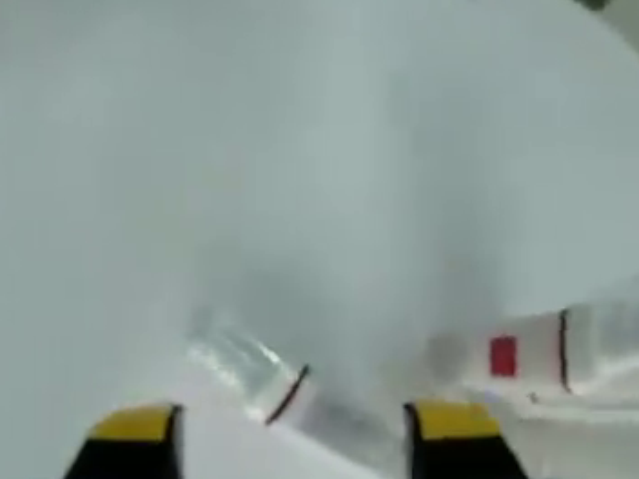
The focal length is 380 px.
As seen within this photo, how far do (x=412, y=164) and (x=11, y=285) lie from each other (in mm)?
215

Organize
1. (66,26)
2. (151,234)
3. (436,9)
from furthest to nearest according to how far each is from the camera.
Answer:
(436,9) > (66,26) > (151,234)

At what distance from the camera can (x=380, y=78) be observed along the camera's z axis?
0.218 meters

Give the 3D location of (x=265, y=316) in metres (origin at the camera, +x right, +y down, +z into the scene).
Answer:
(-0.023, 0.033, 0.159)

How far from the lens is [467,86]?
239 millimetres

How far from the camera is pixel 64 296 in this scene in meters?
0.138

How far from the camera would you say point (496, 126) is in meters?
0.234

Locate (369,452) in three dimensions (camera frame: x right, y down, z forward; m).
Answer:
(0.019, 0.079, 0.124)

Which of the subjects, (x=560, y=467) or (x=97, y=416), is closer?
(x=97, y=416)

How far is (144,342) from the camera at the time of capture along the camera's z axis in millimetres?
143

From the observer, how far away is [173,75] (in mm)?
184

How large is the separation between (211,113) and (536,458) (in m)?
0.268

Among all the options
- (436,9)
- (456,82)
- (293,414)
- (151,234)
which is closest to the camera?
(293,414)

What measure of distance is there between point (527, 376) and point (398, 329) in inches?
2.78

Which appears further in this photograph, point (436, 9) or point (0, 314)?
point (436, 9)

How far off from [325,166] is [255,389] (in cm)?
11.3

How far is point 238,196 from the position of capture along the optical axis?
0.565 ft

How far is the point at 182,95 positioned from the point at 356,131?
96 millimetres

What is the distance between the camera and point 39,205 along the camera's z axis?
145 mm

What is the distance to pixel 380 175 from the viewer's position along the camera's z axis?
195 millimetres

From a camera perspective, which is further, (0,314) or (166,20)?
(166,20)

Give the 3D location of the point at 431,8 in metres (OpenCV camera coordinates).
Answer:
(0.095, -0.191, 0.263)

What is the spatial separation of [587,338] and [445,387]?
3.56 inches
